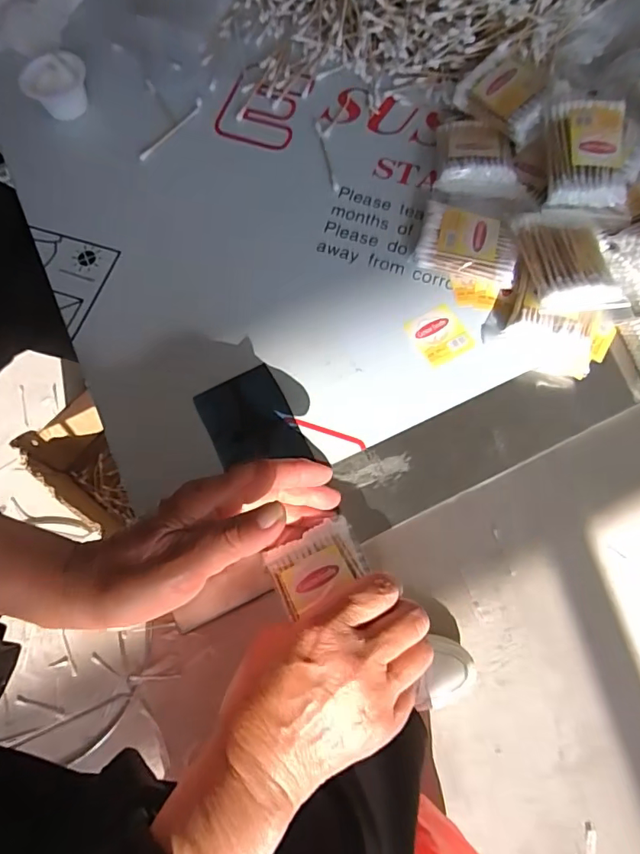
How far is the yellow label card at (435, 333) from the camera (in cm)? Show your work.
Edge pixels: (423, 314), (451, 361)
Real size ≈ 4.1 cm
Size in the image = √((451 - 423)² + (361 - 314)²) = 55 px
Focal length ≈ 490 px
Depth = focal length × real size / size in the image = 490 × 4.1 / 55 = 36.5 cm
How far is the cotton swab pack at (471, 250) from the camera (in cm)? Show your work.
Edge pixels: (419, 234), (516, 260)
Real size ≈ 7.8 cm
Size in the image = √((516 - 419)² + (260 - 234)²) = 100 px
Depth = focal length × real size / size in the image = 490 × 7.8 / 100 = 38.2 cm
